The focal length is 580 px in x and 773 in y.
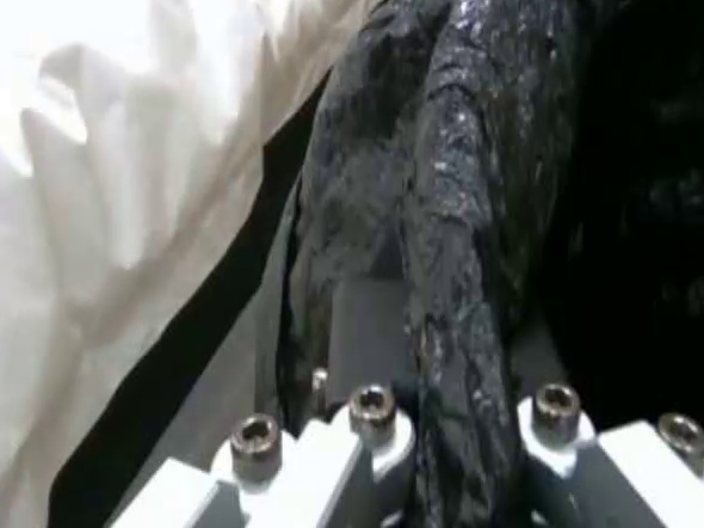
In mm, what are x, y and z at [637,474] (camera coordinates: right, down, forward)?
(37, 20, 73)

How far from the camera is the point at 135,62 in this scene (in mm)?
407

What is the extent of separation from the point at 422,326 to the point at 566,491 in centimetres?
2.9

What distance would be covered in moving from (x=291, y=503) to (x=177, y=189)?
1.288ft

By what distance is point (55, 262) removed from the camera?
1.188 feet

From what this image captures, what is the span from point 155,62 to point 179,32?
3.1cm

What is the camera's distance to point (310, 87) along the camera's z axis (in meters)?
0.668

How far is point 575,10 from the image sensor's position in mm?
121

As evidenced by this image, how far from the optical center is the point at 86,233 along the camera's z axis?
381 mm

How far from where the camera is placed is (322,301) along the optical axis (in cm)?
13.3

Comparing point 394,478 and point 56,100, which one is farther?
point 56,100

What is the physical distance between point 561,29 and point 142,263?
14.42 inches

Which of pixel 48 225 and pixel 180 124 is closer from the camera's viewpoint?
pixel 48 225

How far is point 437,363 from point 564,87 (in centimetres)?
5.4

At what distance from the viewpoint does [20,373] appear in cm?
34.0

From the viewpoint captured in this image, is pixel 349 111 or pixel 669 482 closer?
pixel 669 482

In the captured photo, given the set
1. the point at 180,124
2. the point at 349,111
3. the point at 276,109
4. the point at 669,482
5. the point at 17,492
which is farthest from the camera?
the point at 276,109

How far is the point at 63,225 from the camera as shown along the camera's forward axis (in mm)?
366

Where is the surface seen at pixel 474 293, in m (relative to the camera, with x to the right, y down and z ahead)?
(0.020, 0.004, 0.095)

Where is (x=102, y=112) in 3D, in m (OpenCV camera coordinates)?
(-0.165, -0.075, 0.386)

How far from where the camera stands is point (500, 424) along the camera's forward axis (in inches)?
3.45

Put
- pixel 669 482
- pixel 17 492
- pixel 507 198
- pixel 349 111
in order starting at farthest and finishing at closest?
pixel 17 492 > pixel 349 111 > pixel 507 198 > pixel 669 482
